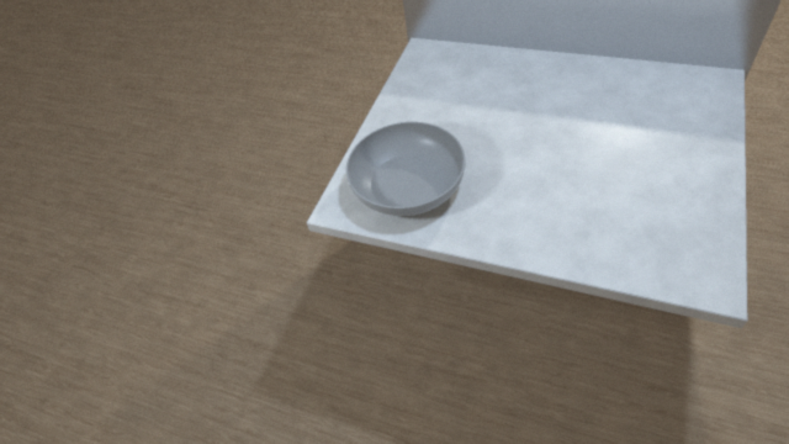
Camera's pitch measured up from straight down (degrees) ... 39°
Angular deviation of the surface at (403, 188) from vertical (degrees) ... 90°
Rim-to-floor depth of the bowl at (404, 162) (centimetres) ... 5.8 cm
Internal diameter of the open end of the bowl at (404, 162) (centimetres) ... 24.1 cm
